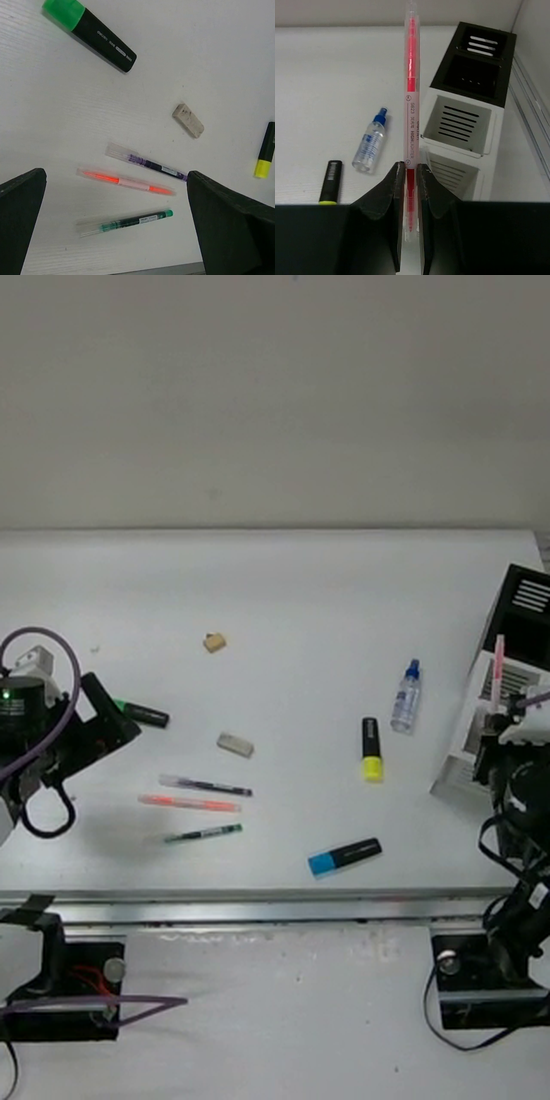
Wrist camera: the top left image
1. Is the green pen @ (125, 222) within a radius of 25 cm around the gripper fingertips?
Yes.
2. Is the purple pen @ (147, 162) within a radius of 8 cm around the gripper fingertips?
No.
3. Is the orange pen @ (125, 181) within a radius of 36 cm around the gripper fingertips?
Yes.
